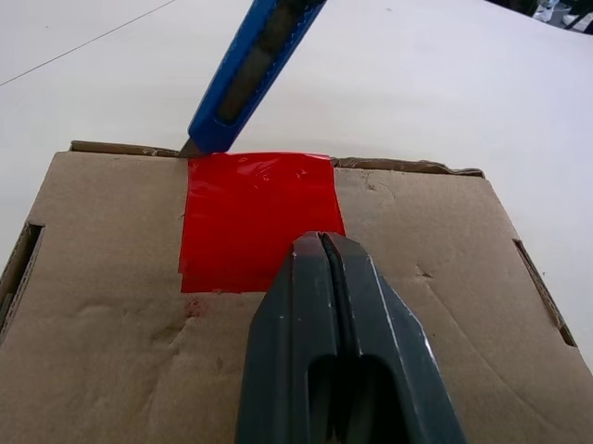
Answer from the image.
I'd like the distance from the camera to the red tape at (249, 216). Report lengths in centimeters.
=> 10.6
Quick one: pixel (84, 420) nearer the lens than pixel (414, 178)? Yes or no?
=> yes
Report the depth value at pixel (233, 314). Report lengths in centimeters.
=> 8.7
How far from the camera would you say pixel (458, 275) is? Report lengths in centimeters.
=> 10.4
